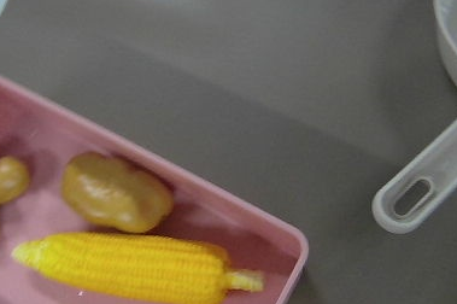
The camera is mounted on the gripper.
The breadth of the corn cob is about 0.046m.
In camera coordinates, the corn cob has a depth of 0.411m.
The actual length of the corn cob is close to 0.201m.
